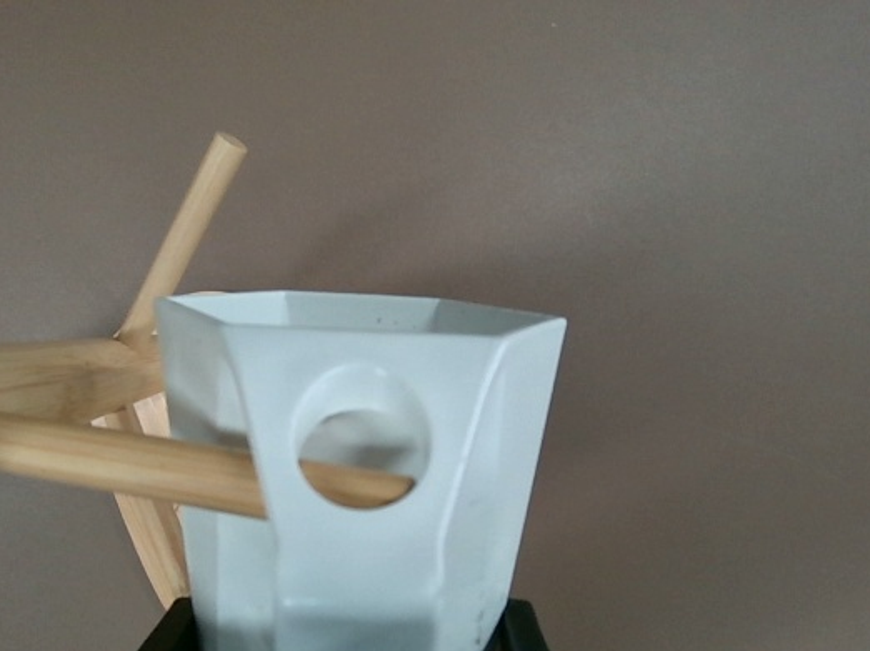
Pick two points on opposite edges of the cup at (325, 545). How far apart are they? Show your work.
Real span ≈ 6.6 cm
Edges: (185, 545), (519, 545)
Apparent span = 519 - 185 = 334 px
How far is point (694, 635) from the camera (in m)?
0.421
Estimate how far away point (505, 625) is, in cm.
14.2
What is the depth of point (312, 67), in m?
0.351
